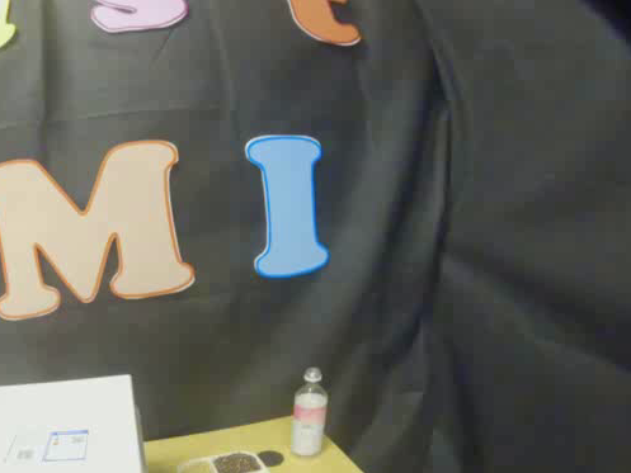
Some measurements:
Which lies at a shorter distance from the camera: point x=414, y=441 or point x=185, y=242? Point x=185, y=242.
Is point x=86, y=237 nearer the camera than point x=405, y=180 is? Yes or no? Yes.
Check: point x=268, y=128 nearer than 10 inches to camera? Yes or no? No.
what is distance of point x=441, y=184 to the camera 36.2 inches.
